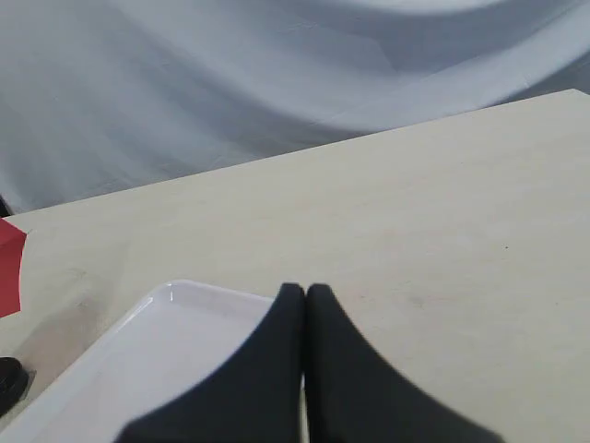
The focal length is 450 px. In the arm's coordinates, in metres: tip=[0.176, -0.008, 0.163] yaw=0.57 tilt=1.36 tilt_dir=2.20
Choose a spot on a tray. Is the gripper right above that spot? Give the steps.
Tray: pixel (139, 354)
Where the gripper would land: below the picture
Offset right in the picture ≈ -0.177 m
Offset up in the picture ≈ 0.173 m
Picture right, in the arm's axes = (cos(yaw), sin(yaw)) = (cos(0.57), sin(0.57)) = (0.842, 0.540)
Picture up, in the arm's axes = (-sin(yaw), cos(yaw)) = (-0.540, 0.842)
Move = offset right × picture right + offset up × picture up = -0.177 × (0.842, 0.540) + 0.173 × (-0.540, 0.842) = (-0.242, 0.050) m
Target = tip + move = (0.176, -0.008) + (-0.242, 0.050) = (-0.066, 0.042) m
Length of the move = √((-0.242)² + 0.050²) = 0.247 m
Lined up (within 0.02 m)? 0.247 ≥ 0.02, so no
